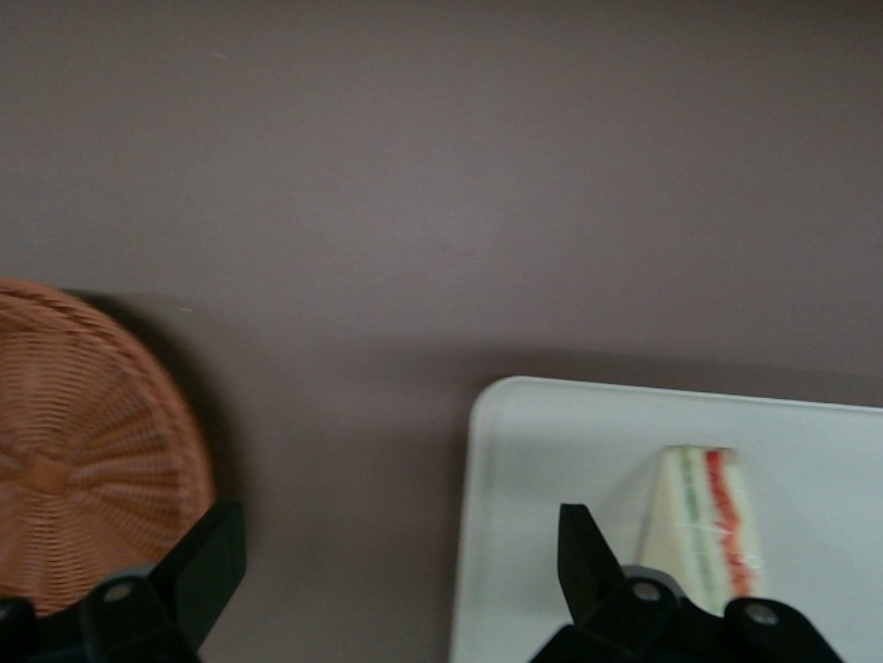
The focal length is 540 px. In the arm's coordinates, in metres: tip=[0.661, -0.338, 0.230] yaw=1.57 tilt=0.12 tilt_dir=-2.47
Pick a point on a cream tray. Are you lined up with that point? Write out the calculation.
Cream tray: pixel (552, 456)
Going straight down, the gripper lands at: (450, 387)
Error right in the image ≈ 0.073 m
Error up in the image ≈ -0.050 m
Image right, in the arm's axes = (cos(yaw), sin(yaw)) = (cos(1.57), sin(1.57)) = (0.001, 1.000)
Image up, in the arm's axes = (-sin(yaw), cos(yaw)) = (-1.000, 0.001)
Move = error right · image right + error up · image up = 0.073 · (0.001, 1.000) + (-0.050) · (-1.000, 0.001) = (0.050, 0.073) m
New position = tip + move = (0.661, -0.338) + (0.050, 0.073) = (0.711, -0.265) m
Distance to move = √(0.050² + 0.073²) = 0.088 m
Lined up (within 0.02 m)? 0.088 ≥ 0.02, so no
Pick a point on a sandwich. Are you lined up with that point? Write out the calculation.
Sandwich: pixel (709, 526)
Going straight down, the gripper lands at: (450, 387)
Error right in the image ≈ 0.167 m
Error up in the image ≈ -0.083 m
Image right, in the arm's axes = (cos(yaw), sin(yaw)) = (cos(1.57), sin(1.57)) = (0.001, 1.000)
Image up, in the arm's axes = (-sin(yaw), cos(yaw)) = (-1.000, 0.001)
Move = error right · image right + error up · image up = 0.167 · (0.001, 1.000) + (-0.083) · (-1.000, 0.001) = (0.083, 0.167) m
New position = tip + move = (0.661, -0.338) + (0.083, 0.167) = (0.744, -0.171) m
Distance to move = √(0.083² + 0.167²) = 0.186 m
Lined up (within 0.02 m)? 0.186 ≥ 0.02, so no
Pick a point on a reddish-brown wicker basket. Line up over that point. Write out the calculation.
Reddish-brown wicker basket: pixel (76, 448)
Going straight down, the gripper lands at: (450, 387)
Error right in the image ≈ -0.279 m
Error up in the image ≈ -0.043 m
Image right, in the arm's axes = (cos(yaw), sin(yaw)) = (cos(1.57), sin(1.57)) = (0.001, 1.000)
Image up, in the arm's axes = (-sin(yaw), cos(yaw)) = (-1.000, 0.001)
Move = error right · image right + error up · image up = -0.279 · (0.001, 1.000) + (-0.043) · (-1.000, 0.001) = (0.043, -0.279) m
New position = tip + move = (0.661, -0.338) + (0.043, -0.279) = (0.704, -0.617) m
Distance to move = √(0.043² + (-0.279)²) = 0.282 m
Lined up already (within 0.02 m)? 0.282 ≥ 0.02, so no
